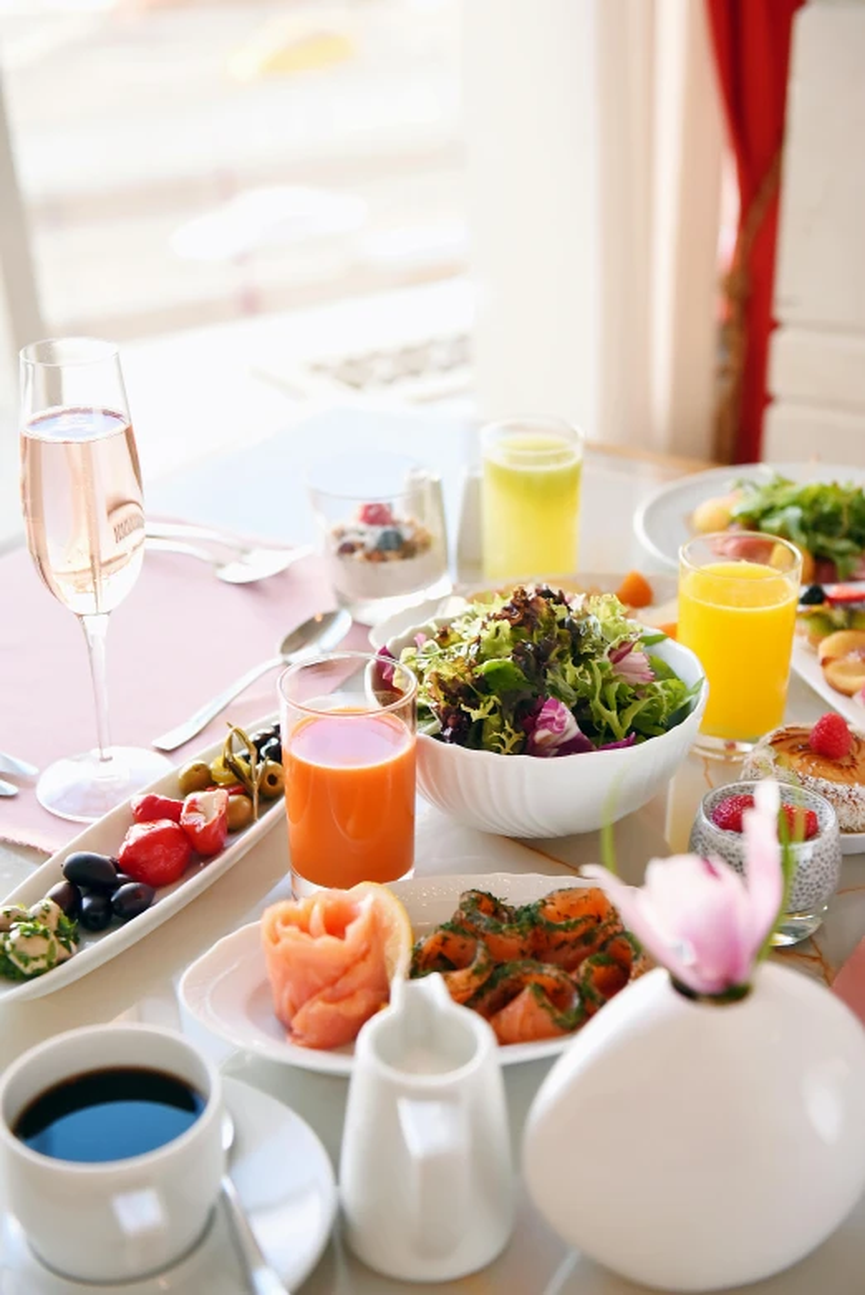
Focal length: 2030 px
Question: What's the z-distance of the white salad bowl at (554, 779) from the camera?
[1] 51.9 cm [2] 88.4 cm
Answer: 2

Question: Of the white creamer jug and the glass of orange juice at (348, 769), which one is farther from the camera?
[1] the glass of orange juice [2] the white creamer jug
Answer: 1

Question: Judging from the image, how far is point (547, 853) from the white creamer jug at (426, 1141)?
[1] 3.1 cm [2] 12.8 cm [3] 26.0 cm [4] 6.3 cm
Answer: 3

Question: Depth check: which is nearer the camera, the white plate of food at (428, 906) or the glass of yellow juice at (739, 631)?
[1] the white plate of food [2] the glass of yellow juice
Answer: 1

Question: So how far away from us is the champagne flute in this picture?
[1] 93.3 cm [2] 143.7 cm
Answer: 1

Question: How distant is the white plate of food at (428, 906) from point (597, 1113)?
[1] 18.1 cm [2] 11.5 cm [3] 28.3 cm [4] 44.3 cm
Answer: 1

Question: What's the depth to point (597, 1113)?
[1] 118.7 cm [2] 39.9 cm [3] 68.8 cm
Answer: 3

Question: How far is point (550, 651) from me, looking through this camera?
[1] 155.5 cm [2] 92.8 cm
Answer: 2

